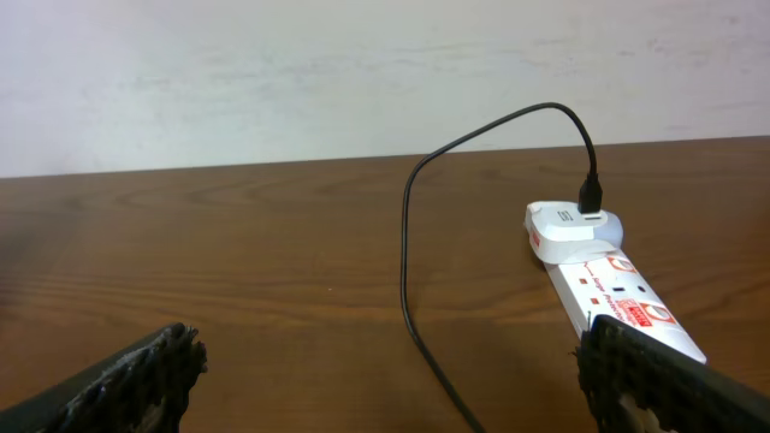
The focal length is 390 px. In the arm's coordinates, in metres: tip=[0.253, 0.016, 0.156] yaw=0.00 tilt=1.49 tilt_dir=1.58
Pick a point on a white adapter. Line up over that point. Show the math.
White adapter: pixel (575, 239)
Going straight down, the gripper lands: below the picture
Gap right in the picture: about 0.146 m
Gap up in the picture: about 0.203 m
Picture right, in the arm's axes = (cos(yaw), sin(yaw)) = (cos(0.00), sin(0.00)) = (1.000, 0.000)
Picture up, in the arm's axes = (-sin(yaw), cos(yaw)) = (0.000, 1.000)
Move = gap right * picture right + gap up * picture up = 0.146 * (1.000, 0.000) + 0.203 * (0.000, 1.000) = (0.146, 0.203) m
New position = tip + move = (0.253, 0.016) + (0.146, 0.203) = (0.399, 0.219) m
Length of the move = sqrt(0.146^2 + 0.203^2) = 0.250 m
Lined up before the move (within 0.02 m)? 0.250 >= 0.02, so no
